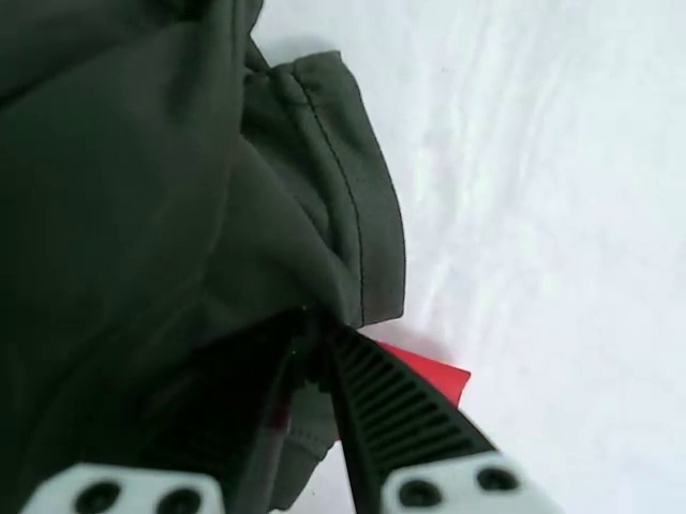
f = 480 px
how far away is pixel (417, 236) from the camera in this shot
I'd estimate 15.3 cm.
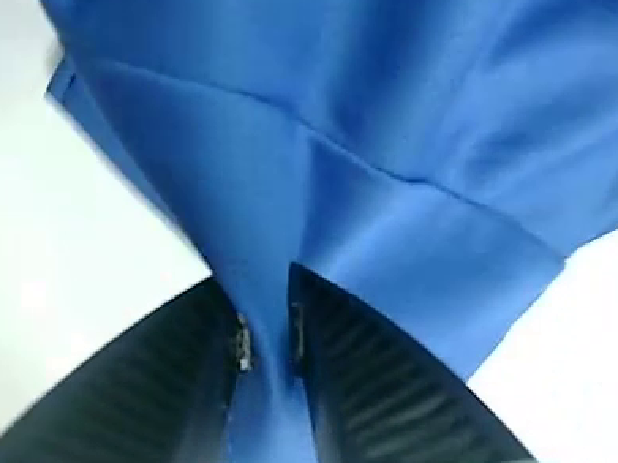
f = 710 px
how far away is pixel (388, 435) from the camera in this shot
I'd estimate 9.1 cm.
